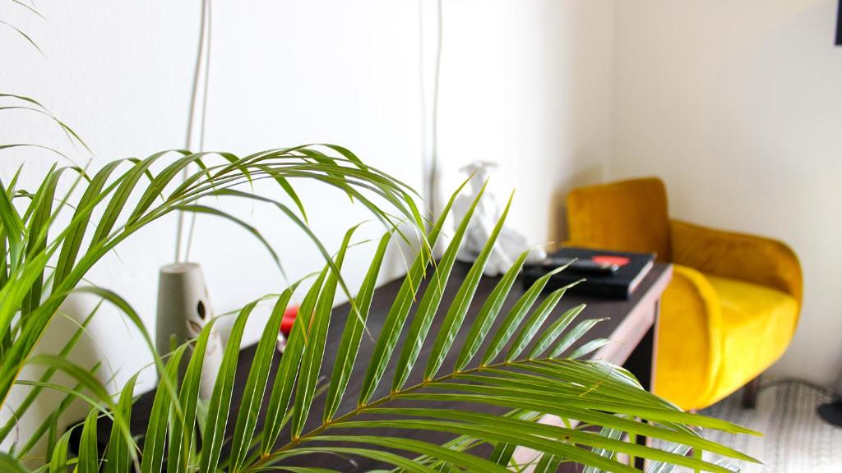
need width of the white vase
0.09 m.
How far away does the black book cover at x=595, y=280 sit from the point where this was shot?
2.37 m.
What's the real length of the black book cover at x=595, y=280, longest dimension?
0.26 m.
